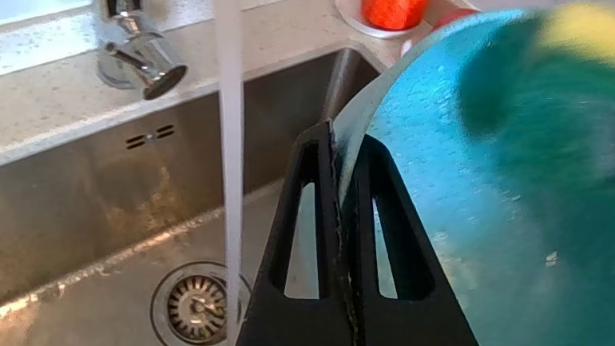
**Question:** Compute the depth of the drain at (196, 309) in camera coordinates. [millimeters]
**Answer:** 582 mm

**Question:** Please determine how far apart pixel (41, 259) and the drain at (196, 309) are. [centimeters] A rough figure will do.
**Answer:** 17 cm

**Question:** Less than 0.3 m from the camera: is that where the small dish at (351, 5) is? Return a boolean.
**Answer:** False

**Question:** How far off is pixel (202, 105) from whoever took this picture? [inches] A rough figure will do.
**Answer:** 20 in

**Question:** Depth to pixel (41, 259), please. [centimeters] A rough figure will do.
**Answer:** 53 cm

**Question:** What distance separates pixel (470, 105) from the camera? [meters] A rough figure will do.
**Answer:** 0.16 m

